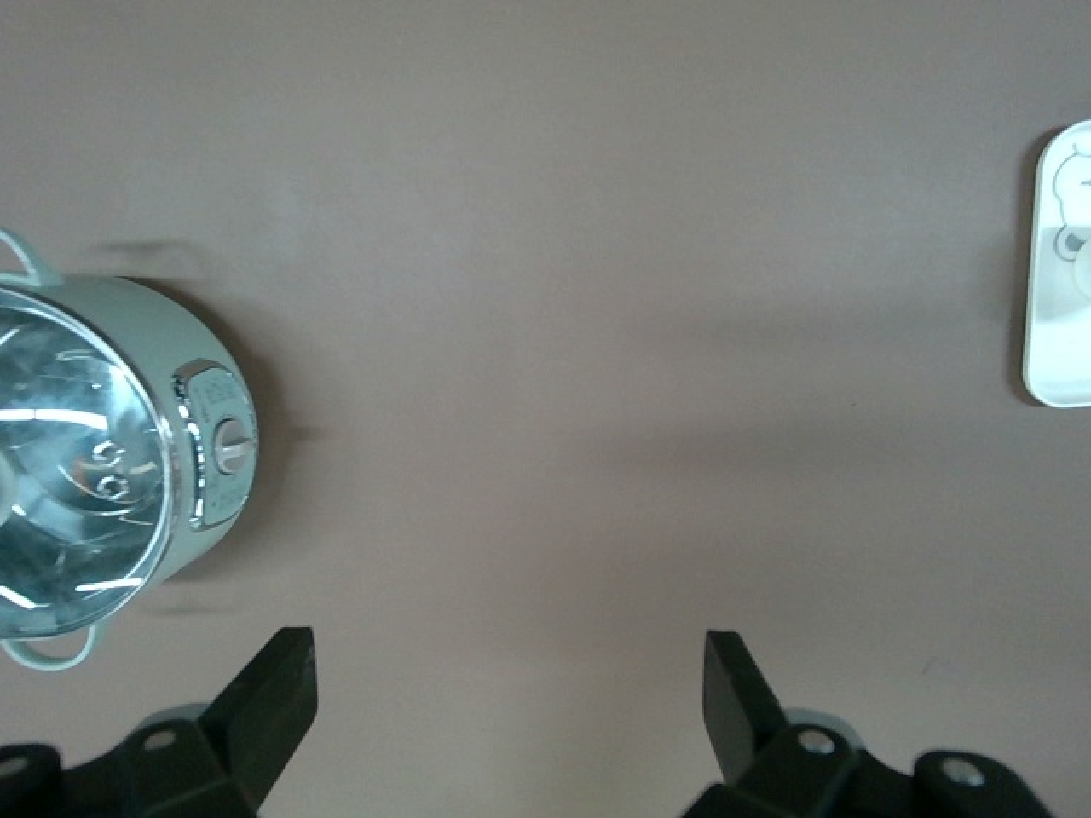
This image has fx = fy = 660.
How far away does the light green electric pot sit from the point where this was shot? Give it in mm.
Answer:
It's about 485 millimetres away.
